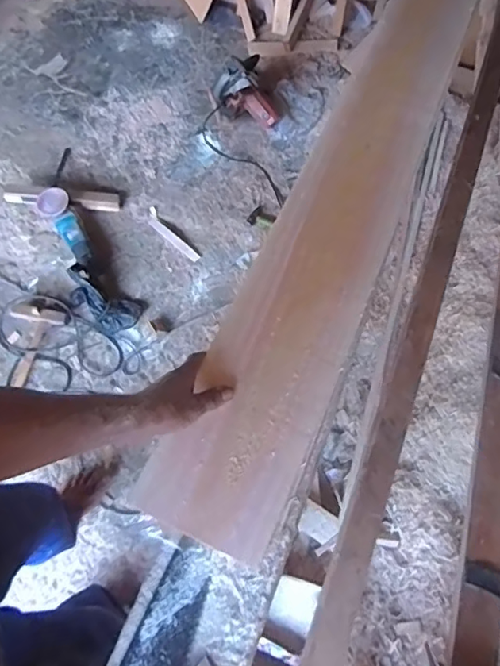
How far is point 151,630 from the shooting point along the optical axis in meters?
0.592

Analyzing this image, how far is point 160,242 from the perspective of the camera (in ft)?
5.192

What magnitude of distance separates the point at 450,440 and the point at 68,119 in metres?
1.563

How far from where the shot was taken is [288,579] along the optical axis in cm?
120.1

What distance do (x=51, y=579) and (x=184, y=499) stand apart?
0.840 m

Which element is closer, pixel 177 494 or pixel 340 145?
pixel 177 494

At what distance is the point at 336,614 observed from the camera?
68.1 centimetres

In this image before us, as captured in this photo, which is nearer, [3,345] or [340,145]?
[340,145]

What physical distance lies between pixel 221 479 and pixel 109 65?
174.4 cm

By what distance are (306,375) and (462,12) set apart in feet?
2.584

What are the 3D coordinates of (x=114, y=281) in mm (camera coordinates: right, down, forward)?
(-384, -162, 1525)

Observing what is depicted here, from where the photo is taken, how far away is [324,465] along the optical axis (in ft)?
4.256

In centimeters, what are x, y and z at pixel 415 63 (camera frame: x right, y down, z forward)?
(30.6, -49.9, 87.7)

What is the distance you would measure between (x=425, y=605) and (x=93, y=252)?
4.055 feet

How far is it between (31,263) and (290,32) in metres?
1.283

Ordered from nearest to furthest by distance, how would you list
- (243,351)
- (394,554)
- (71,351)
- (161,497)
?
(161,497)
(243,351)
(394,554)
(71,351)

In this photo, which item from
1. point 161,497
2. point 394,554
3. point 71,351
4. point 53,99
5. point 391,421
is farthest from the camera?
point 53,99

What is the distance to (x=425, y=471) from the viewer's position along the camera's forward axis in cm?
116.3

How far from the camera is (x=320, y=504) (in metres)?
1.228

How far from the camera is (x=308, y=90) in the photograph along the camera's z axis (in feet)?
5.838

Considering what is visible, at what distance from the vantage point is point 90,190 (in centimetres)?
164.1

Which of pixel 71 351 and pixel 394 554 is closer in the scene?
pixel 394 554

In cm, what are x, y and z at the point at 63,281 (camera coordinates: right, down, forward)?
(-52.6, -16.1, 152.2)
